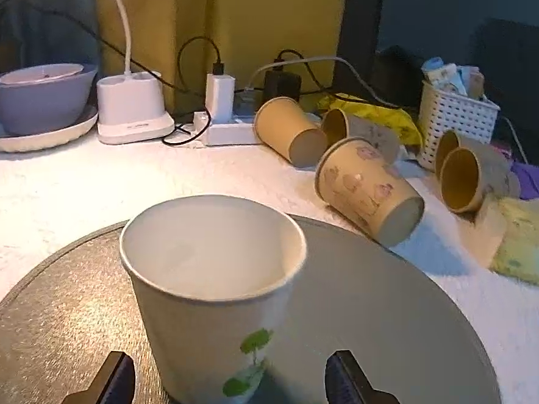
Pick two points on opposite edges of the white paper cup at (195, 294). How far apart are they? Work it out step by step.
True size ≈ 5.8 cm
Edges: (125, 269), (277, 325)
Size in the image = sqrt((277 - 125)^2 + (325 - 269)^2) = 162 px
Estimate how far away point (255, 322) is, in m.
0.127
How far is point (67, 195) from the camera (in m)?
0.336
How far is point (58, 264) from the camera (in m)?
0.251
